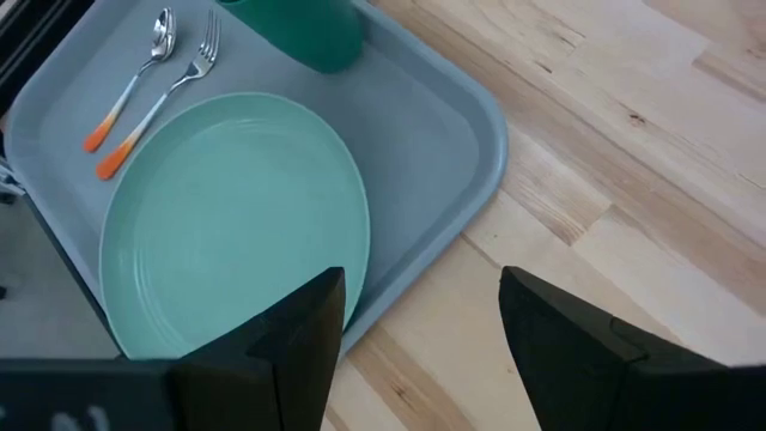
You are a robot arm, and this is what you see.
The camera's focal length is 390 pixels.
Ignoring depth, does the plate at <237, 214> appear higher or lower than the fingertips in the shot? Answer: higher
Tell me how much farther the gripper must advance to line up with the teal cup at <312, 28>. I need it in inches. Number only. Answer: 8.1
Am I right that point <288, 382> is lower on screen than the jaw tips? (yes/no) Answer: yes
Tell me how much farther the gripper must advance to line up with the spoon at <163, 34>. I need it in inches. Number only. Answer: 13.2
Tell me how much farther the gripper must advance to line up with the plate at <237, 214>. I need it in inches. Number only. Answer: 9.0
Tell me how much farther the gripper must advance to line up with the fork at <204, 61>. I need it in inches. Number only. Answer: 12.4
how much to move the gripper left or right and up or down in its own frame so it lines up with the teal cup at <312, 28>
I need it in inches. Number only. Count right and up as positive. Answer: [-2.5, 3.4]
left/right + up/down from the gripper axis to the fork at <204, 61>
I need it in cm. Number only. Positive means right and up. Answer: [-19.3, 6.7]
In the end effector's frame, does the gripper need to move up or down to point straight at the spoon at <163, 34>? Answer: up
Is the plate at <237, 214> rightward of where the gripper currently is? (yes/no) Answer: no
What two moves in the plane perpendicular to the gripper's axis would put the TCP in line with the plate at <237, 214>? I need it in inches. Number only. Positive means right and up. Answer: [-5.7, -2.5]
